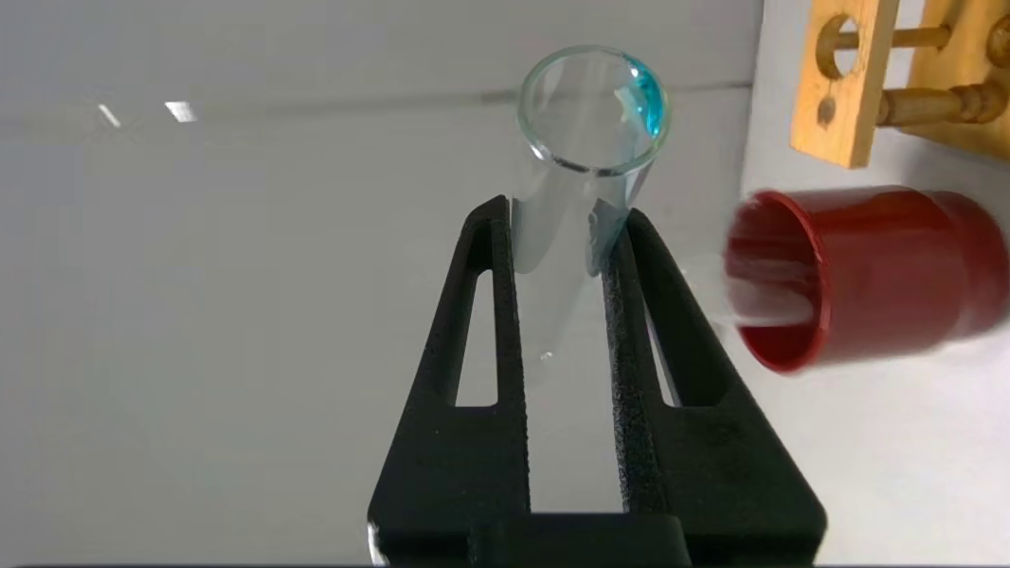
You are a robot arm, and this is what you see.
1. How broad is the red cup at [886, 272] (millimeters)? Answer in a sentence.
The real-world width of the red cup at [886, 272] is close to 72 mm.
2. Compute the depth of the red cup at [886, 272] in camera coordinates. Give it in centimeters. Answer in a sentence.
The red cup at [886, 272] has a depth from the camera of 24.2 cm.
